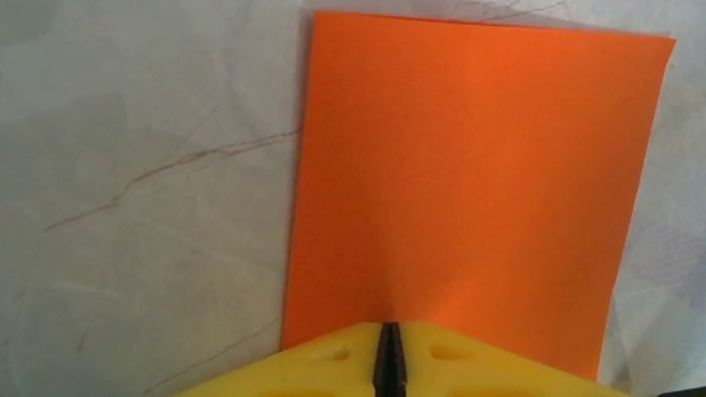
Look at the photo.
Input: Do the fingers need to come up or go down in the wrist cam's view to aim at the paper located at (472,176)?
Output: Up.
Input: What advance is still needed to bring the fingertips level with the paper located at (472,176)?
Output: 1.5 centimetres.
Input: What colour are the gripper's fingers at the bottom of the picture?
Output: Yellow
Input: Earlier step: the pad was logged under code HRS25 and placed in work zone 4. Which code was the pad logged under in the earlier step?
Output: The pad was logged under code HRS25.
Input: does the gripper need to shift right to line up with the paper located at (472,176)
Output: Yes.
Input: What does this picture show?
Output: A robot gripper is above a bright, flat, roughly rectangular orange sheet or pad lying on a pale surface with thin dark veins.
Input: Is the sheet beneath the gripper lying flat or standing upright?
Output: It is lying flat on the surface.
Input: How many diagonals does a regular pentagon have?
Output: A regular pentagon has five diagonals.
